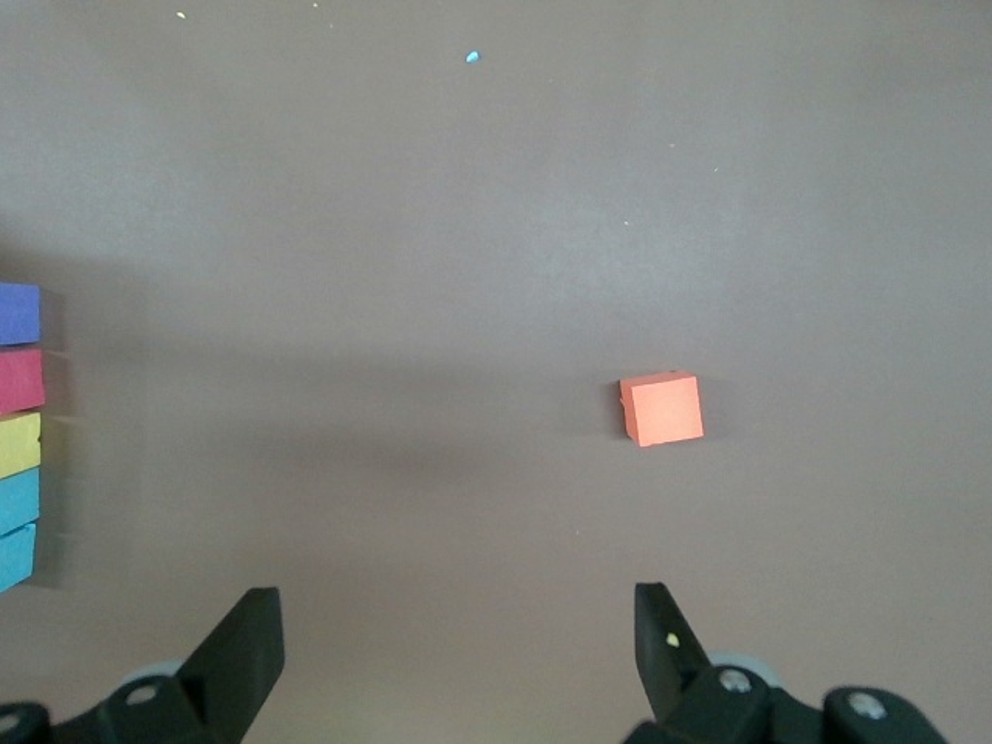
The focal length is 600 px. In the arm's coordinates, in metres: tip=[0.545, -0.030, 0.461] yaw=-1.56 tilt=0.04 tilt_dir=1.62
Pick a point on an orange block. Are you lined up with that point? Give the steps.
Orange block: at (662, 411)
Spot straight below the gripper: (504, 379)
Gap right in the image ~ 0.150 m
Gap up in the image ~ -0.025 m
Image right, in the arm's axes = (cos(yaw), sin(yaw)) = (cos(-1.56), sin(-1.56)) = (0.011, -1.000)
Image up, in the arm's axes = (-sin(yaw), cos(yaw)) = (1.000, 0.011)
Move = gap right * image right + gap up * image up = 0.150 * (0.011, -1.000) + (-0.025) * (1.000, 0.011) = (-0.023, -0.150) m
Goal = tip + move = (0.545, -0.030) + (-0.023, -0.150) = (0.522, -0.180) m
Distance to move = sqrt((-0.023)**2 + (-0.150)**2) = 0.152 m
Lined up (within 0.02 m)? 0.152 >= 0.02, so no
